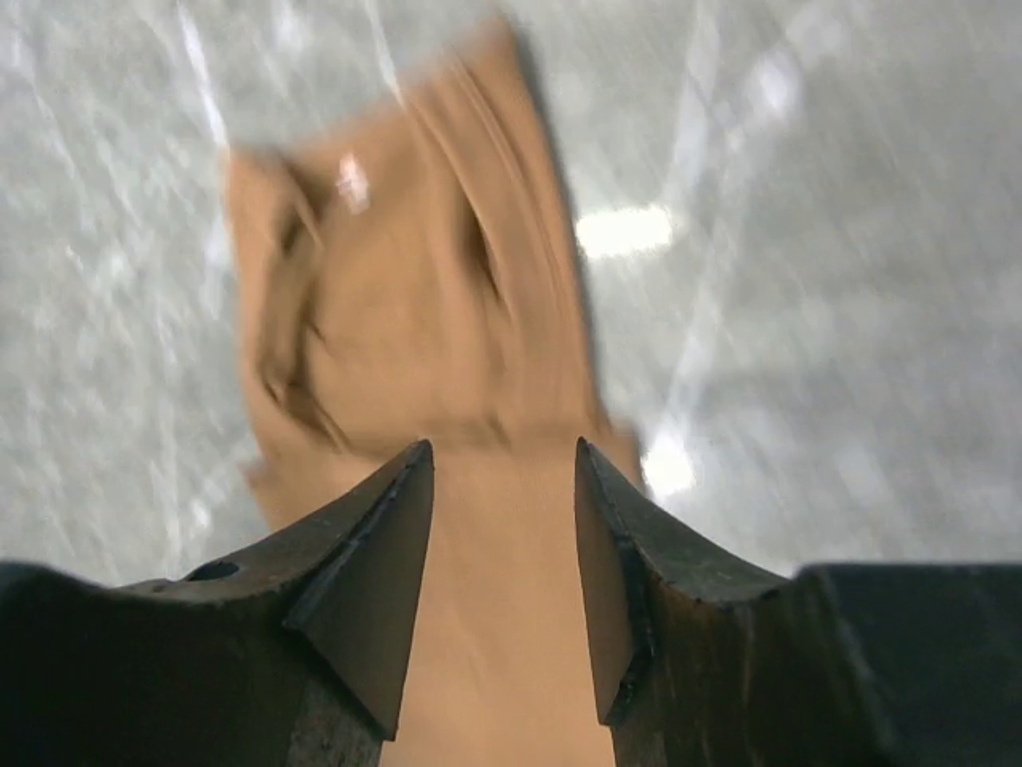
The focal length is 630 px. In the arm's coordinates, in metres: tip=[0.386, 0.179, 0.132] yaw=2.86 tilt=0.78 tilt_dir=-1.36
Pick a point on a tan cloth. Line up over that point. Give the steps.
Tan cloth: at (409, 296)
Spot straight below the gripper: (638, 372)
Offset right in the picture ≈ -0.105 m
Offset up in the picture ≈ 0.029 m
Picture right, in the arm's axes = (cos(yaw), sin(yaw)) = (cos(2.86), sin(2.86)) = (-0.961, 0.278)
Picture up, in the arm's axes = (-sin(yaw), cos(yaw)) = (-0.278, -0.961)
Move = offset right * picture right + offset up * picture up = -0.105 * (-0.961, 0.278) + 0.029 * (-0.278, -0.961) = (0.093, -0.057) m
New position = tip + move = (0.386, 0.179) + (0.093, -0.057) = (0.479, 0.122) m
Distance to move = sqrt(0.093^2 + (-0.057)^2) = 0.109 m
Lined up to begin with (within 0.02 m)? 0.109 >= 0.02, so no
